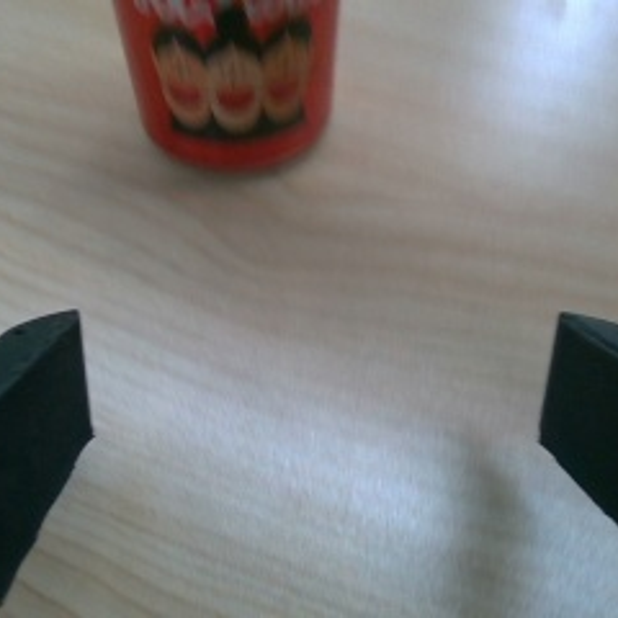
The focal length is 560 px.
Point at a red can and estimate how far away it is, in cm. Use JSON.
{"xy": [230, 57], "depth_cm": 12.8}
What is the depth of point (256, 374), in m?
0.126
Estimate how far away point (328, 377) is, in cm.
12.6
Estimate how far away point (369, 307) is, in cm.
13.5
